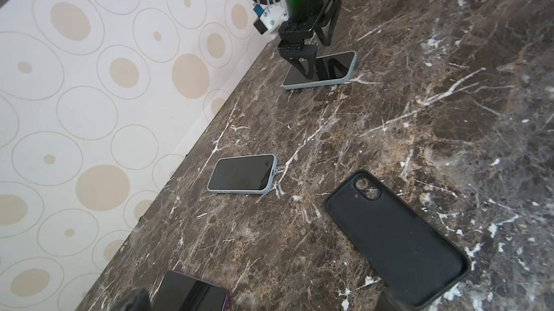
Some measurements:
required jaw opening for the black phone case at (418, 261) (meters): 0.07
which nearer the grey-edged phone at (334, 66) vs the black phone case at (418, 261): black phone case
